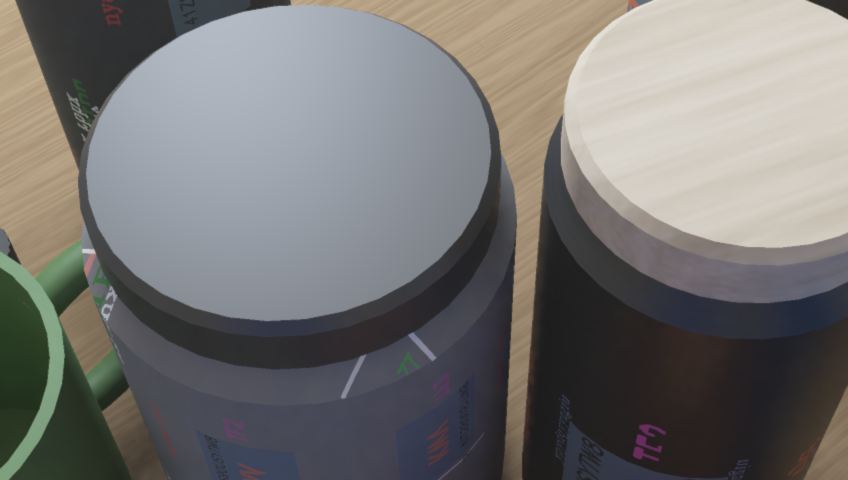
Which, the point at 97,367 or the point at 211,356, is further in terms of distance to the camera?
the point at 97,367

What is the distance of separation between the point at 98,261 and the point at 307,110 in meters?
0.049

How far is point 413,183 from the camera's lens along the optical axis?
247mm

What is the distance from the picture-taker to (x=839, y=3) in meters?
0.311

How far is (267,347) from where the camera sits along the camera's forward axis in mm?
234

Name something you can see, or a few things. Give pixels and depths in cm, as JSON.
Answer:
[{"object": "jar", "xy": [305, 251], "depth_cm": 23.9}]

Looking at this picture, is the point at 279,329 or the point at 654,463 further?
the point at 654,463

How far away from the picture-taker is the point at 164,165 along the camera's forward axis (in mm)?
251

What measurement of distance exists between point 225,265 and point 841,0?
16.0 cm

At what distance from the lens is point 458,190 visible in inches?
9.69

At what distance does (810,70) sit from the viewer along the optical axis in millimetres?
235

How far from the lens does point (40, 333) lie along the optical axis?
0.314m

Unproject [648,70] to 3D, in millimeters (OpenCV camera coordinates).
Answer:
(39, -29, 236)

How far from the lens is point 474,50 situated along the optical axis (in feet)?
1.434

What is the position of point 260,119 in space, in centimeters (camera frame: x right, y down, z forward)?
(-3.1, -2.3, 25.7)

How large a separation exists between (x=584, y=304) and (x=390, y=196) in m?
0.040

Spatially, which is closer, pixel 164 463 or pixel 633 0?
pixel 164 463

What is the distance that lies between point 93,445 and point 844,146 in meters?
0.174
